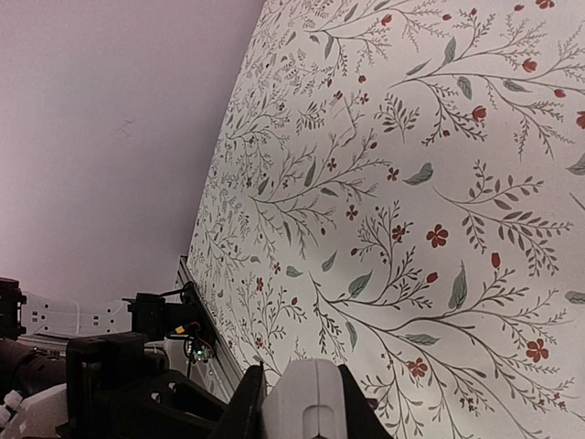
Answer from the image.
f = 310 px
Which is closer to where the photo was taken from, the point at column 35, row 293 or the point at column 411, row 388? The nearer one is the point at column 411, row 388.
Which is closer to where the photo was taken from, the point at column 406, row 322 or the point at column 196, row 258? The nearer one is the point at column 406, row 322.
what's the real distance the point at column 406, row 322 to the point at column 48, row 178 The distance is about 728 mm.
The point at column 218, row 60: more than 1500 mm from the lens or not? No.
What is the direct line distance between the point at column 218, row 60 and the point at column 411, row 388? Somewhere around 718 mm.
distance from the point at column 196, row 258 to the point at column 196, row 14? Roughly 557 mm.
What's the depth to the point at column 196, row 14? It's about 588 mm away.
